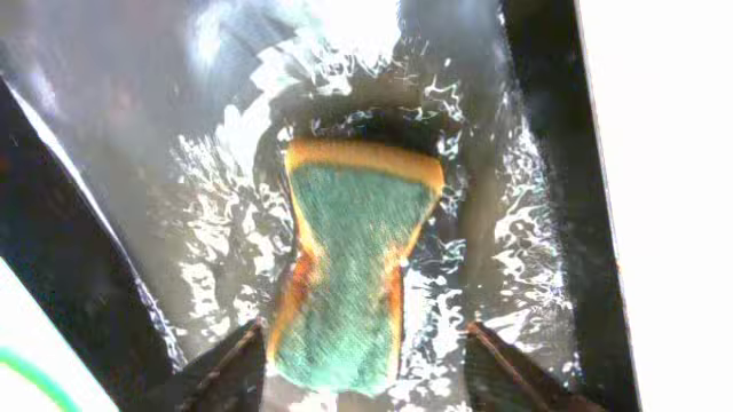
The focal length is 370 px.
Query: Depth of the spot at pixel (472, 167) from the viewer? Use cm. No need to be exact.
Result: 14 cm.
Query: Looking at this photo, is the spot at pixel (499, 22) farther from the camera than the spot at pixel (198, 219)? Reply YES or NO.
Result: NO.
Query: How far back from the lens is the spot at pixel (31, 182)? Use cm. No need to be exact.
Result: 13 cm.
Query: Along the viewing direction, how far away is the spot at pixel (495, 157)? Use cm. No need to be exact.
Result: 14 cm.
Query: Along the viewing direction, how far away is the spot at pixel (620, 21)? Use cm. No need to be exact.
Result: 13 cm.
Query: depth of the spot at pixel (399, 54)
Use cm. No need to be exact.
Result: 13 cm.
Query: The spot at pixel (495, 157) is how far from the spot at pixel (472, 167)? Use cm. No need to be exact.
Result: 1 cm.
